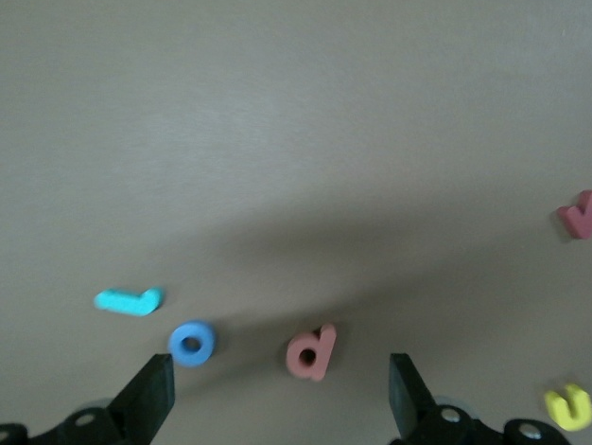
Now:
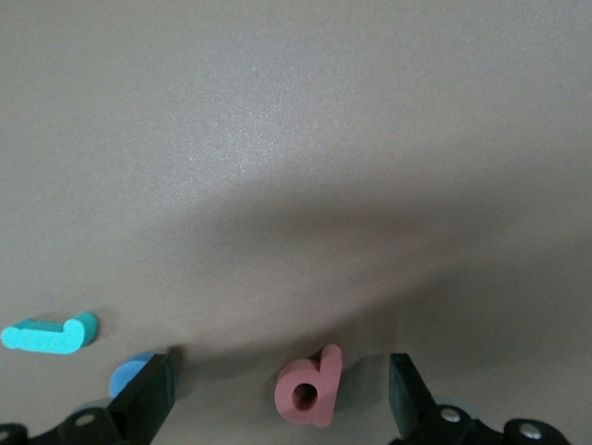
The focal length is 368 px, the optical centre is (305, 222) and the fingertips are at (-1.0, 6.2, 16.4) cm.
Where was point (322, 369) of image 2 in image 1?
[321, 340]
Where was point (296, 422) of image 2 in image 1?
[299, 376]
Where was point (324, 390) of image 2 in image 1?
[321, 354]
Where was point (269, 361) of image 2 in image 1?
[284, 331]
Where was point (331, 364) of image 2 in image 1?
[328, 336]
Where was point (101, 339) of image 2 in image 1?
[167, 306]
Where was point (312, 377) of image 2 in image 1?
[314, 344]
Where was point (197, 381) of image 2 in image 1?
[230, 342]
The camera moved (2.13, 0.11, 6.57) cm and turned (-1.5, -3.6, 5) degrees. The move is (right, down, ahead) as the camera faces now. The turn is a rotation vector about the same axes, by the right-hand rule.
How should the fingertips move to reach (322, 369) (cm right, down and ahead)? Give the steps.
Same point in image 1: (321, 340)
Lens distortion: small
Without the rotation = (321, 340) rotated by (1.5, 3.6, -5) degrees = (354, 327)
Shift in y = 327 - 369 = -42 px
Pixels from centre = 327 - 222 = 105 px
Depth = (focal length * move down - pixels from centre * move ahead) / shift = (368 * 0.11 - 105 * 6.57) / (-42) = (40.48 - 689.85) / (-42) = -649.37 / (-42) = 15.5 cm
Right of the camera = (x - centre x) * depth / focal length = (322 - 305) * 15.5 / 368 = 0.7 cm
Down from the camera = (y - centre y) * depth / focal length = (369 - 222) * 15.5 / 368 = 6.2 cm
Offset = (right, down, depth) - fingertips = (0.7, 6.2, 15.5) - (-1.0, 6.2, 16.4) = (1.7, 0.0, -0.9) cm
Between the fingers? yes
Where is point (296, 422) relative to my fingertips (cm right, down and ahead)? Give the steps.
Same point in image 1: (299, 376)
Lens distortion: small
Without the rotation = (299, 376) rotated by (1.5, 3.6, -5) degrees = (335, 364)
Shift in y = 364 - 422 = -58 px
Pixels from centre = 364 - 222 = 142 px
Depth = (focal length * move down - pixels from centre * move ahead) / shift = (368 * 0.11 - 142 * 6.57) / (-58) = (40.48 - 932.94) / (-58) = -892.46 / (-58) = 15.4 cm
Right of the camera = (x - centre x) * depth / focal length = (296 - 305) * 15.4 / 368 = -0.4 cm
Down from the camera = (y - centre y) * depth / focal length = (422 - 222) * 15.4 / 368 = 8.4 cm
Offset = (right, down, depth) - fingertips = (-0.4, 8.4, 15.4) - (-1.0, 6.2, 16.4) = (0.6, 2.2, -1.0) cm
Between the fingers? no
